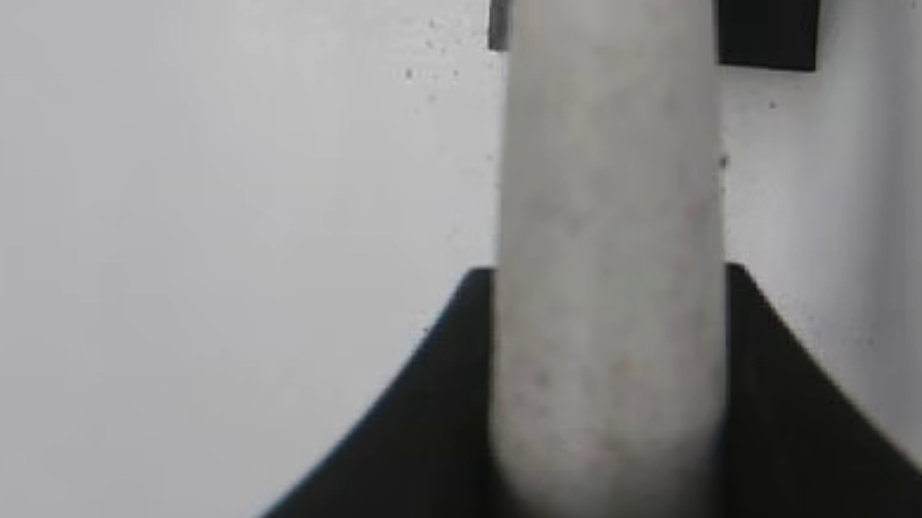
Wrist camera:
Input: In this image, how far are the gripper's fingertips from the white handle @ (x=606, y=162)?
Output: Around 0.044 meters, I'd say.
